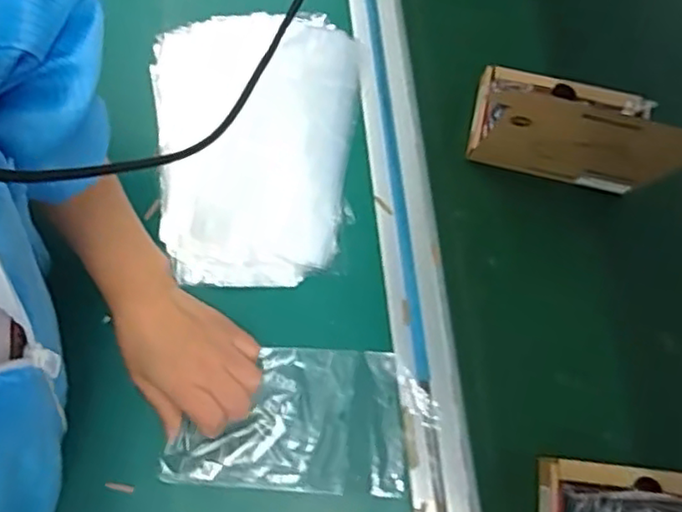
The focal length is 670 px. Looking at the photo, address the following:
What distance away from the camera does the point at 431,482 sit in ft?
1.71

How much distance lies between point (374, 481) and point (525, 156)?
27.4cm

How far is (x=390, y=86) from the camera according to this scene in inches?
23.47

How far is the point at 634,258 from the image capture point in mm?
560

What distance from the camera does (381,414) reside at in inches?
20.56

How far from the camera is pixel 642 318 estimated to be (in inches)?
21.95

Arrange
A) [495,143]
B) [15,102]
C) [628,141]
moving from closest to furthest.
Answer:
1. [15,102]
2. [628,141]
3. [495,143]

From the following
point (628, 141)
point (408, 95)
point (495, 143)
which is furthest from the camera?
point (408, 95)

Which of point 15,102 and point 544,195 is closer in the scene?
point 15,102

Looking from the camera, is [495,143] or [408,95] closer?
[495,143]

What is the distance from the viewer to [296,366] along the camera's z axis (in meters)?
0.52

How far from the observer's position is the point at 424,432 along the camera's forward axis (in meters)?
0.53

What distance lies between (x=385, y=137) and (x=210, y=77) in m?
0.16

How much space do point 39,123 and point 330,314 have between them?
268mm

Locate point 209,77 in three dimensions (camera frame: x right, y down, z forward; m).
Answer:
(-0.115, -0.157, 0.564)

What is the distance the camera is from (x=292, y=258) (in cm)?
53.3

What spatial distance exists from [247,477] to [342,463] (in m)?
0.07

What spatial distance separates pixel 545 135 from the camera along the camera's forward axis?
50.3cm

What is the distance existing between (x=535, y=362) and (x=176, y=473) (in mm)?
291

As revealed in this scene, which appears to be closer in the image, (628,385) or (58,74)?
(58,74)

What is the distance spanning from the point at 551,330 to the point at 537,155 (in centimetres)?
13.9

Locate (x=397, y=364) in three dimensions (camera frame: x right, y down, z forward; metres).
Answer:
(0.041, 0.081, 0.529)

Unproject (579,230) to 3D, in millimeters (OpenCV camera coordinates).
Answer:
(188, -22, 570)
